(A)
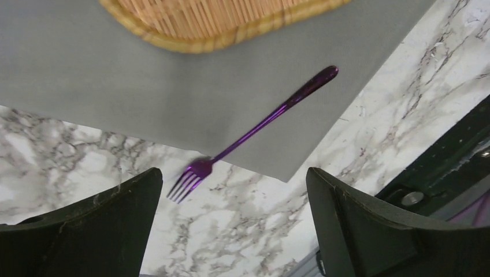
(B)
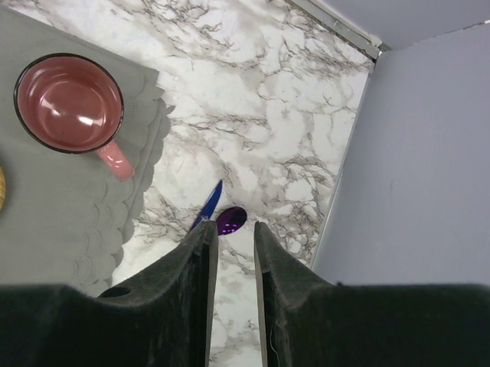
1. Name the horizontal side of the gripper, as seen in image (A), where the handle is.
right
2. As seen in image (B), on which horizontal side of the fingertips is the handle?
left
